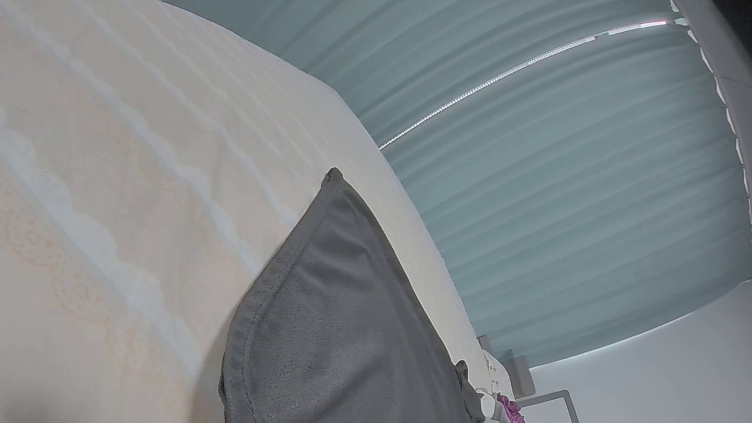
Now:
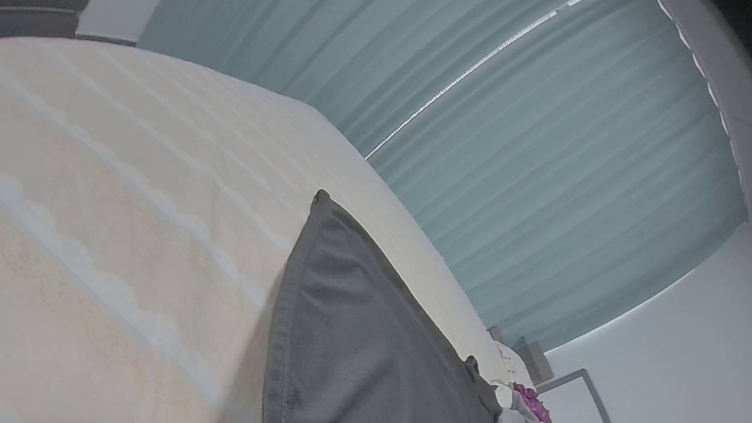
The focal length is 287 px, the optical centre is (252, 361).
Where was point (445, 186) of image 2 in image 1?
[456, 189]
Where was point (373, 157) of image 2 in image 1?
[387, 149]
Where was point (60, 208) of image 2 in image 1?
[45, 140]
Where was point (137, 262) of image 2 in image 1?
[124, 208]
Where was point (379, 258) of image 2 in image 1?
[385, 248]
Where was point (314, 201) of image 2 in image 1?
[326, 179]
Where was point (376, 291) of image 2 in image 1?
[379, 280]
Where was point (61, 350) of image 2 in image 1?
[20, 298]
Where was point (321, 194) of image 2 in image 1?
[334, 172]
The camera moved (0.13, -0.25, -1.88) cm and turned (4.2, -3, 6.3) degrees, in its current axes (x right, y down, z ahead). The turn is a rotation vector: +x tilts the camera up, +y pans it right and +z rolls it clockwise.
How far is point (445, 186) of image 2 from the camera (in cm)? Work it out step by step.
Match in image 1: (456, 189)
Lens distortion: too large to triangulate
Estimated depth ≈ 119.1 cm
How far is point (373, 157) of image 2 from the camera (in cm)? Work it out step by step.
Match in image 1: (387, 149)
Lens distortion: too large to triangulate
Estimated depth ≈ 125.4 cm
